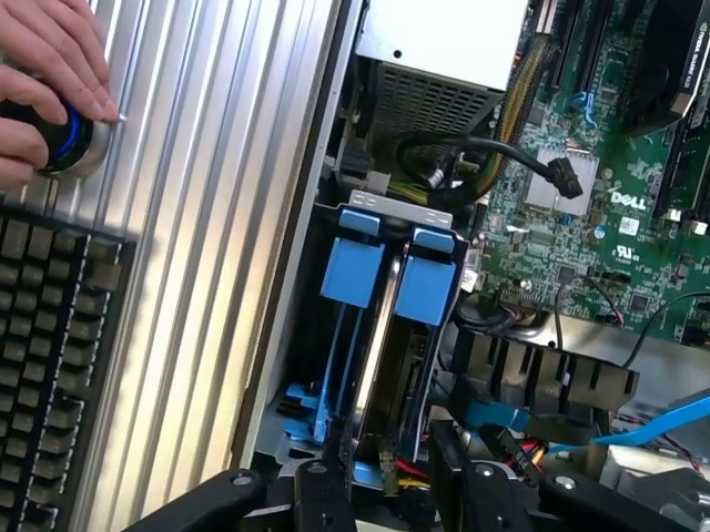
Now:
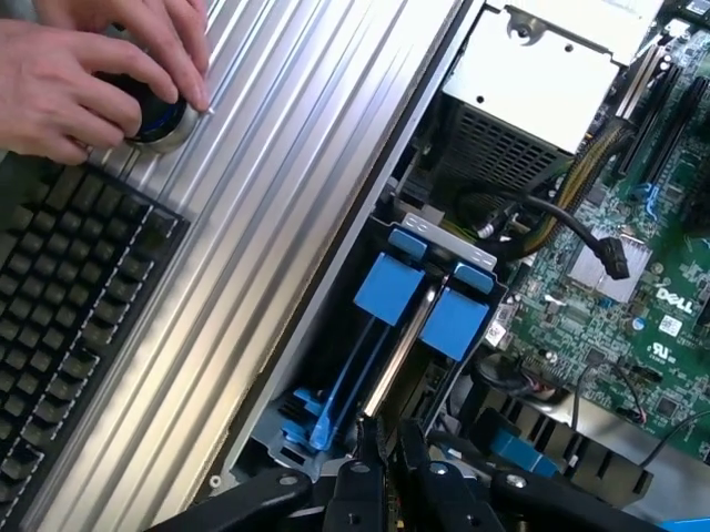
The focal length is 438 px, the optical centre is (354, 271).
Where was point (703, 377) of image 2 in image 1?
[667, 266]
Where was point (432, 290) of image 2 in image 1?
[396, 261]
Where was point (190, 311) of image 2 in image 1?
[162, 331]
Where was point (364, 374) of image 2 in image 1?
[350, 358]
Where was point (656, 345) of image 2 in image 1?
[619, 248]
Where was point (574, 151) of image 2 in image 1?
[505, 83]
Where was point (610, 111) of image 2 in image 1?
[532, 24]
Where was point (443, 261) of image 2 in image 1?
[400, 228]
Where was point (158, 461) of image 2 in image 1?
[174, 482]
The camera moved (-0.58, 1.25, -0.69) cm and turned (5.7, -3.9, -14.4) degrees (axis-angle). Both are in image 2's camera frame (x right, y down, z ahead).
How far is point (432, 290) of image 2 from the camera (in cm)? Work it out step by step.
Match in image 1: (396, 261)
Lens distortion: small
Corrected for the turn = (396, 261) rotated by (-5.7, 3.9, 14.4) degrees = (422, 319)
Disparity in y = 319 - 290 = 29 px
Pixels from centre = 319 - 271 = 48 px
Depth = (focal length * move down - pixels from centre * move ahead) / disparity = (438 * 1.25 - 48 * (-0.69)) / 29 = (547.5 - (-33.12)) / 29 = 580.62 / 29 = 20.0 cm
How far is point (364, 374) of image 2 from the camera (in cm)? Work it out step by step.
Match in image 1: (350, 358)
Lens distortion: small
Corrected for the turn = (350, 358) rotated by (-5.7, 3.9, 14.4) degrees = (352, 404)
Disparity in y = 404 - 374 = 30 px
Pixels from centre = 404 - 271 = 133 px
Depth = (focal length * move down - pixels from centre * move ahead) / disparity = (438 * 1.25 - 133 * (-0.69)) / 30 = (547.5 - (-91.77)) / 30 = 639.27 / 30 = 21.3 cm
